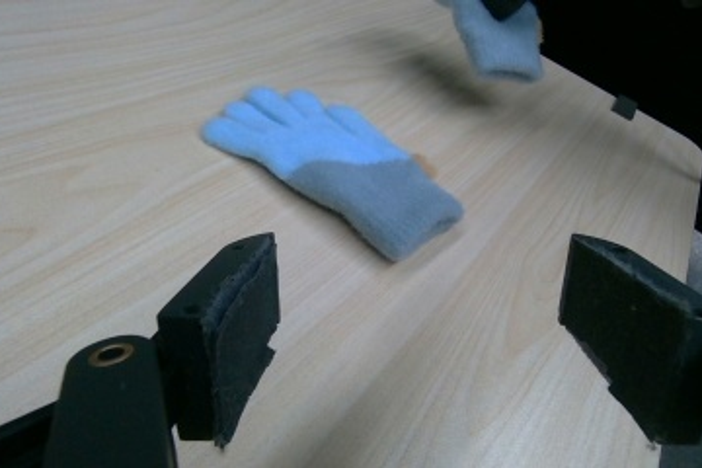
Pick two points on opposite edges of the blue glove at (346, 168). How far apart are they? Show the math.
Real size: about 13.1 cm
Endpoints: (243, 102), (445, 231)
Size in pixels = sqrt((445 - 243)^2 + (231 - 102)^2) = 240 px
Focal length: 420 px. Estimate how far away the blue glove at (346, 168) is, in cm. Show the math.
Distance from the camera = focal length * real size / size in pixels = 420 * 13.1 / 240 = 22.9 cm
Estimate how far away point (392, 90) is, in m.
0.299
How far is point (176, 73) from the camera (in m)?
0.242
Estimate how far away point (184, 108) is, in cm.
22.4
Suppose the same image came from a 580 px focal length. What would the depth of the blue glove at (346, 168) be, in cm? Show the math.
Distance from the camera = focal length * real size / size in pixels = 580 * 13.1 / 240 = 31.7 cm
